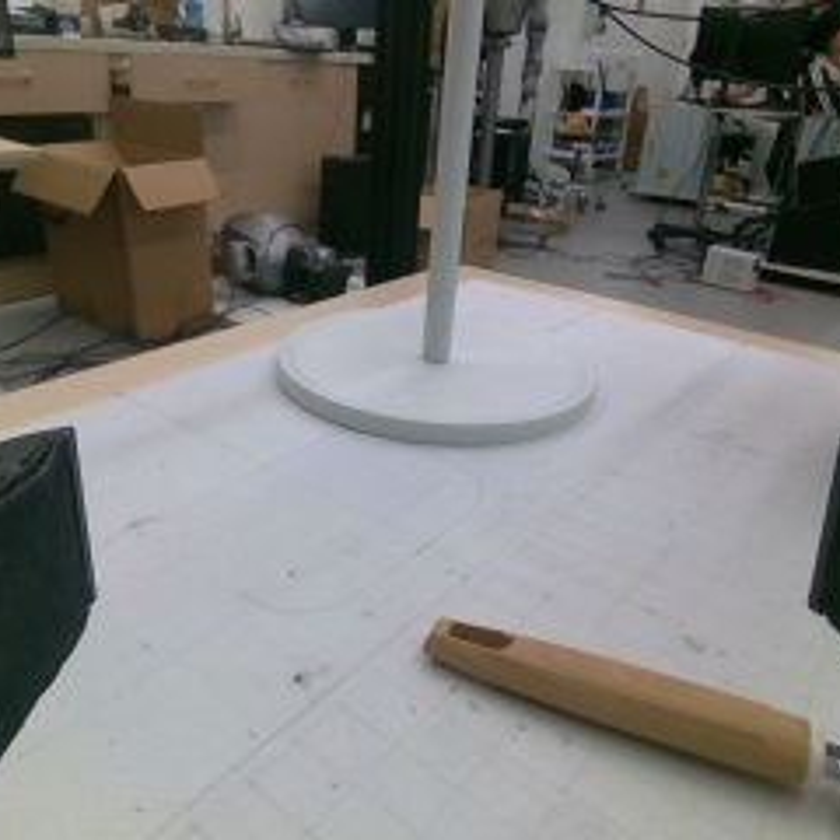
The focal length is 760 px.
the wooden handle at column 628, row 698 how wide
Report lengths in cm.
approximately 2.0 centimeters

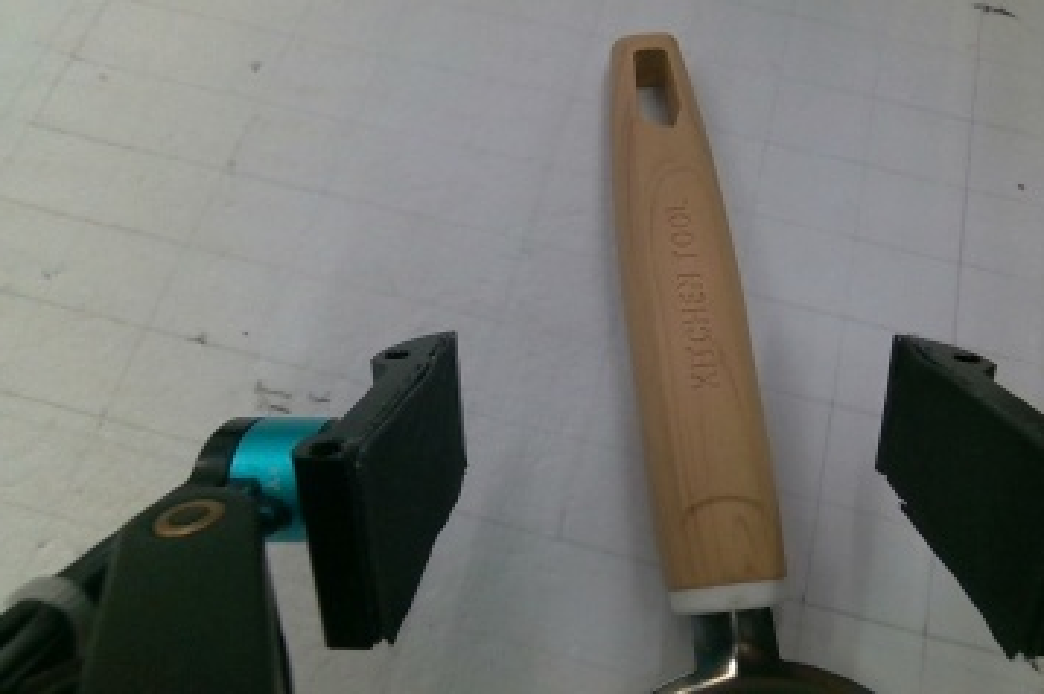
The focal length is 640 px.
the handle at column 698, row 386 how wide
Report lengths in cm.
approximately 2.2 centimeters

